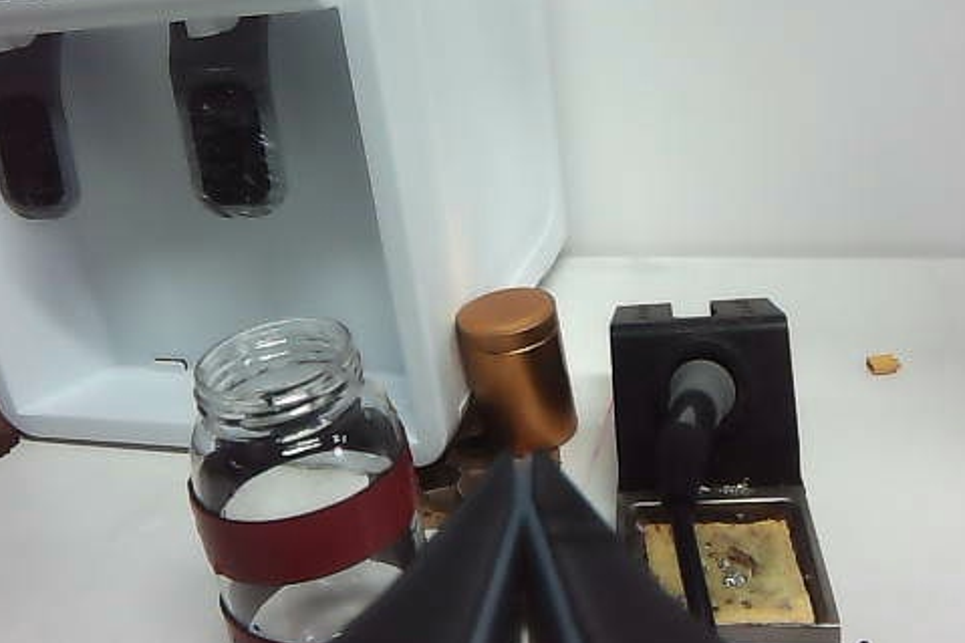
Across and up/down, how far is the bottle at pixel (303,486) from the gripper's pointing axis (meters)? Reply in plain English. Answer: Move 0.049 meters to the left and 0.109 meters down.
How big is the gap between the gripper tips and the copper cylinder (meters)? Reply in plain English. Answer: About 0.308 meters.
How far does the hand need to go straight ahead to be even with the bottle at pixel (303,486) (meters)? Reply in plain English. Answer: About 0.115 meters.
